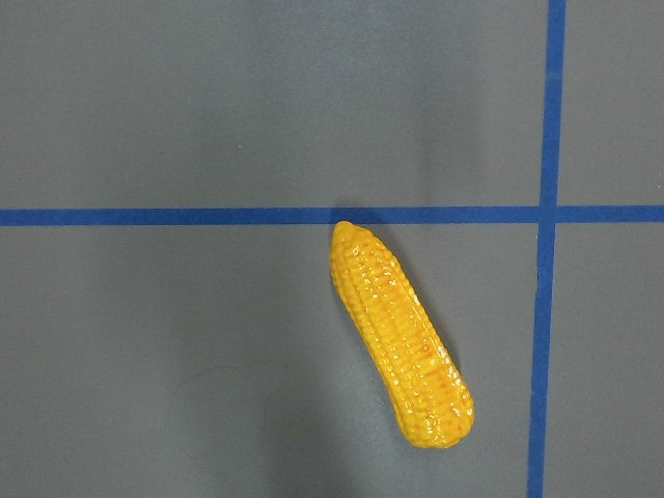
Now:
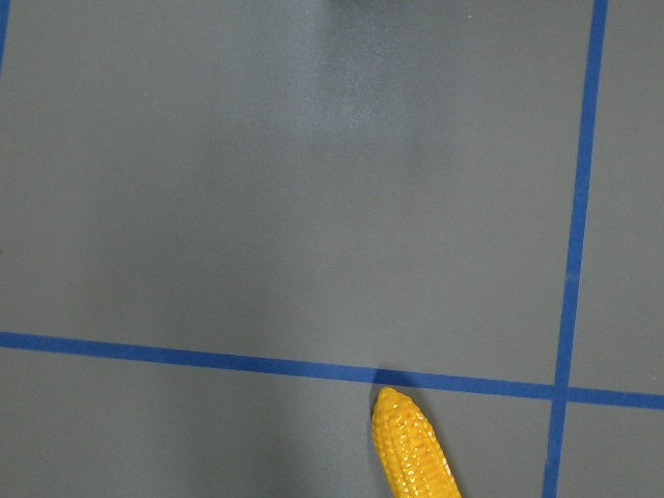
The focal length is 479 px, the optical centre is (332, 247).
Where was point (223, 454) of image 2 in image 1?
[179, 315]
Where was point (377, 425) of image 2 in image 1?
[333, 260]
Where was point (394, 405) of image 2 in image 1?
[350, 236]
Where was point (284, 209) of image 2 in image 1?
[207, 33]
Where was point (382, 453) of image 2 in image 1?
[340, 289]
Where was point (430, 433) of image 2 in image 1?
[392, 263]
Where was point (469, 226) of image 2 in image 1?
[425, 28]
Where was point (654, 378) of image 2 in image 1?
[659, 186]
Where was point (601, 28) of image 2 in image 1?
out of view
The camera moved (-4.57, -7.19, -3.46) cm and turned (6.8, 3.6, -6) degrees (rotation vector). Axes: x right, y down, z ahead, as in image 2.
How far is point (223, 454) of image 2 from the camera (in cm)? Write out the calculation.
Same point in image 1: (179, 315)
Lens distortion: small
With the camera's turn undone = (179, 315) rotated by (-6.8, -3.6, 6) degrees = (132, 358)
Parallax in y = 358 - 454 = -96 px
Pixels from centre = 358 - 247 = 111 px
Depth = (focal length * move down - pixels from centre * move ahead) / parallax = (479 * (-7.19) - 111 * (-3.46)) / (-96) = (-3444.01 - (-384.06)) / (-96) = -3059.95 / (-96) = 31.9 cm
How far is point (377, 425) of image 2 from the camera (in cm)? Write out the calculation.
Same point in image 1: (333, 260)
Lens distortion: small
With the camera's turn undone = (333, 260) rotated by (-6.8, -3.6, 6) degrees = (298, 316)
Parallax in y = 316 - 425 = -109 px
Pixels from centre = 316 - 247 = 69 px
Depth = (focal length * move down - pixels from centre * move ahead) / parallax = (479 * (-7.19) - 69 * (-3.46)) / (-109) = (-3444.01 - (-238.74)) / (-109) = -3205.27 / (-109) = 29.4 cm
